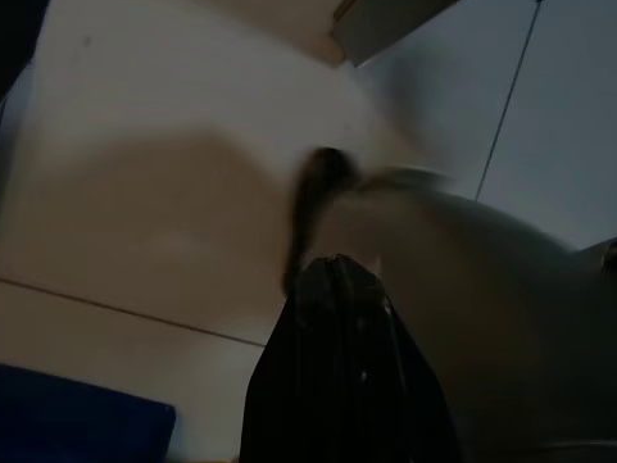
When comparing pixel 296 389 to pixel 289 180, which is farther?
pixel 289 180

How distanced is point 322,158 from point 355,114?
6.4cm

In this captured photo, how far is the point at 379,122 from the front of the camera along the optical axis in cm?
61.1

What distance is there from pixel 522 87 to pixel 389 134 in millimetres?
175

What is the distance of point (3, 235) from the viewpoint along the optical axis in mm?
570

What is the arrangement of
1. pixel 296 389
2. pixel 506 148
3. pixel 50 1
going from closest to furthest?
pixel 296 389
pixel 50 1
pixel 506 148

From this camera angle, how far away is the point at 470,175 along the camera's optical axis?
63.9 cm

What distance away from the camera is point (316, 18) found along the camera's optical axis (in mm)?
579

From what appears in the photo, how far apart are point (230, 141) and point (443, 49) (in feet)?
0.890

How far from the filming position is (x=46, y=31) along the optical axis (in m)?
0.538

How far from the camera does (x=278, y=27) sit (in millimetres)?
576

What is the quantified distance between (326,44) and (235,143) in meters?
0.153

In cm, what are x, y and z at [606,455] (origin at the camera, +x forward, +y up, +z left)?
(8.5, -3.6, -4.7)

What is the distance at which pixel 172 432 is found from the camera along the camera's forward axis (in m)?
0.619

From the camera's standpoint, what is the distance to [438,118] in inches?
24.46

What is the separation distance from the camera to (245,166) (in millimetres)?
602

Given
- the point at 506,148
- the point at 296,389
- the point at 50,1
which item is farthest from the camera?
the point at 506,148

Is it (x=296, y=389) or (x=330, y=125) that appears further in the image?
(x=330, y=125)

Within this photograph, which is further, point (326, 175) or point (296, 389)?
point (326, 175)

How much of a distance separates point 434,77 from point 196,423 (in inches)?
19.86

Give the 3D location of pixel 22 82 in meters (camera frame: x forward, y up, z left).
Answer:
(0.543, 0.159, 0.306)

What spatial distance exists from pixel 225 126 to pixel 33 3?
0.767 feet

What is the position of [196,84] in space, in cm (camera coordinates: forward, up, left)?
(57.8, 16.6, 12.5)
